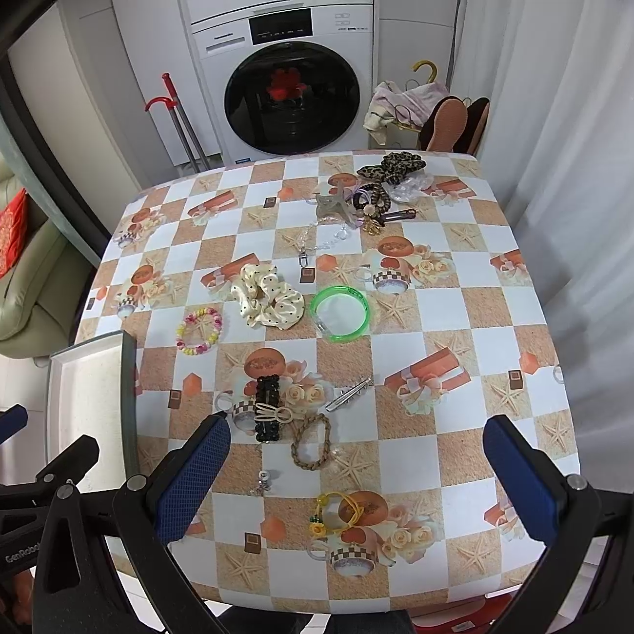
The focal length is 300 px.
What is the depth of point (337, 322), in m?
0.379
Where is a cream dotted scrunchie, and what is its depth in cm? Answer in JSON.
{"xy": [266, 295], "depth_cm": 36.7}
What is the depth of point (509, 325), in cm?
37.6
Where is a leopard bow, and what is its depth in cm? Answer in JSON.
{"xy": [390, 168], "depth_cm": 46.5}
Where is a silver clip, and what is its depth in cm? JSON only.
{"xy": [350, 393], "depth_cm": 33.6}
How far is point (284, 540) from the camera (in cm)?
27.0
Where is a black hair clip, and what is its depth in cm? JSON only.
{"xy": [267, 407], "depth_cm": 31.8}
